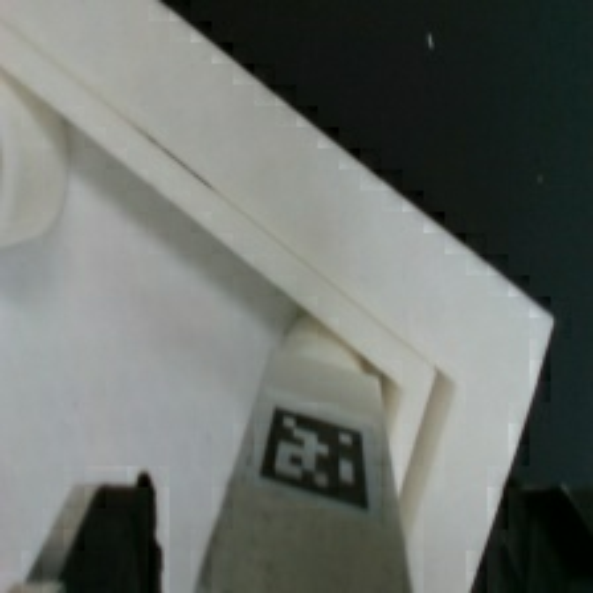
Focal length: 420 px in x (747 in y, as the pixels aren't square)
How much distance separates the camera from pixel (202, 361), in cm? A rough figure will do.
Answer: approximately 15cm
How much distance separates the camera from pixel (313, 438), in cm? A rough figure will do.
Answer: approximately 9cm
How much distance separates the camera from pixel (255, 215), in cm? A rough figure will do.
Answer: approximately 12cm
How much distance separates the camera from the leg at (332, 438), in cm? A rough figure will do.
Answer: approximately 9cm
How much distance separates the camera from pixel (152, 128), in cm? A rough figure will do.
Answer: approximately 12cm
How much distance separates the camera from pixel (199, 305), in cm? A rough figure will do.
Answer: approximately 15cm
